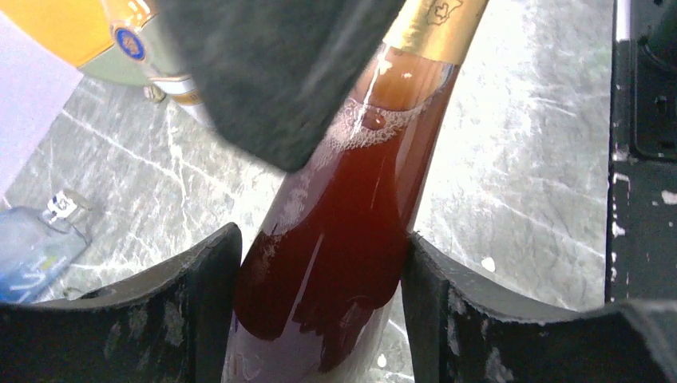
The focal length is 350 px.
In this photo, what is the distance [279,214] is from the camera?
0.115 metres

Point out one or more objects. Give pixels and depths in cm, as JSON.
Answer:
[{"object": "bottle", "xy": [352, 183], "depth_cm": 10.7}]

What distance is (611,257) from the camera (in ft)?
0.768

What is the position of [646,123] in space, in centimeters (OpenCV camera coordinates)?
(23.4, -5.3, 25.8)

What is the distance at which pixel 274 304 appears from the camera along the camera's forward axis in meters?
0.116

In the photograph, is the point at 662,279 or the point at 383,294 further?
the point at 662,279

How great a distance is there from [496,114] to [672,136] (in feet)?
0.395

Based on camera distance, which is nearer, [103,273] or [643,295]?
[643,295]

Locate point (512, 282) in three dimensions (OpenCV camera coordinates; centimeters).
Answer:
(12.6, 6.4, 24.7)

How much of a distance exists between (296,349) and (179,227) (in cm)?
28.7

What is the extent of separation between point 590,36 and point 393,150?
32.1cm

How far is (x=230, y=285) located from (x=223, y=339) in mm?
18

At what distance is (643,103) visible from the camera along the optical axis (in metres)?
0.264

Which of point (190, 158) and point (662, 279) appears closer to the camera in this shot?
point (662, 279)

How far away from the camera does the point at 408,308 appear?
0.128 metres

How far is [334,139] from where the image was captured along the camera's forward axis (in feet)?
0.350

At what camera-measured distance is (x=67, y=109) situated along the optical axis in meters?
0.527

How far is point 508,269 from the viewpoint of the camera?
0.251 meters
